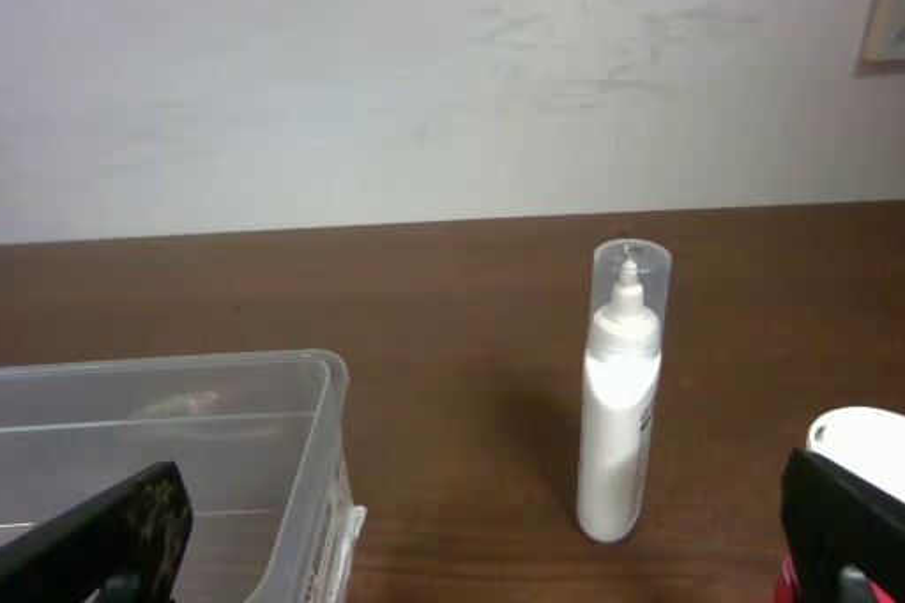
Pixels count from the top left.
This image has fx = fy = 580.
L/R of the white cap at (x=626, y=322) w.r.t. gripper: right
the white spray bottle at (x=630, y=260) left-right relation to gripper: right
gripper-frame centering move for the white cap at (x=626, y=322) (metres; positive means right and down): (0.06, 0.03)
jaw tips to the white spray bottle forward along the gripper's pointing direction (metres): 0.13
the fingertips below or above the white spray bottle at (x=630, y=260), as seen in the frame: below
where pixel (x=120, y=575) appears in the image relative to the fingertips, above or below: below
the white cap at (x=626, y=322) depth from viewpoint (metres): 0.21
